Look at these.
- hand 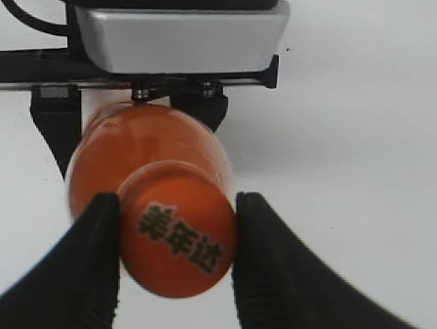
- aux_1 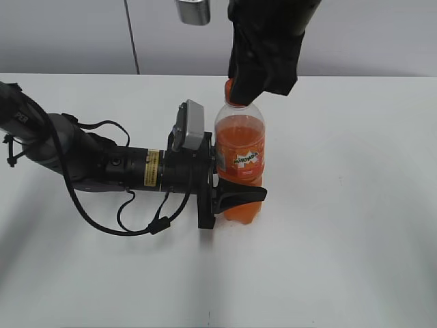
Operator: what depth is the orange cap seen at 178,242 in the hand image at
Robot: 108mm
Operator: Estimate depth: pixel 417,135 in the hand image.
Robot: 399mm
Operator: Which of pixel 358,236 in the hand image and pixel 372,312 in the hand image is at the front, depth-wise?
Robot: pixel 372,312 in the hand image
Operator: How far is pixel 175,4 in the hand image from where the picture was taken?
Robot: 144mm
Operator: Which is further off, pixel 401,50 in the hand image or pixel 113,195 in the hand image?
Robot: pixel 401,50 in the hand image
